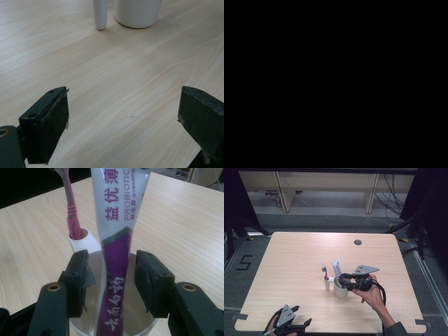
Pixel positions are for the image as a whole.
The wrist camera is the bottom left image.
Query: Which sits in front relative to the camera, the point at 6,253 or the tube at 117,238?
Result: the tube at 117,238
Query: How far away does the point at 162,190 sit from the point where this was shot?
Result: approx. 16.8 inches
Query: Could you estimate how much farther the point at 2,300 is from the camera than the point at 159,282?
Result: approx. 5.4 inches
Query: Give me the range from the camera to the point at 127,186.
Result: approx. 2.8 inches
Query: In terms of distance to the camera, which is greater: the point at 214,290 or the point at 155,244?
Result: the point at 155,244
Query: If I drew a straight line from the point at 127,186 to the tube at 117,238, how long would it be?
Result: approx. 1.0 inches
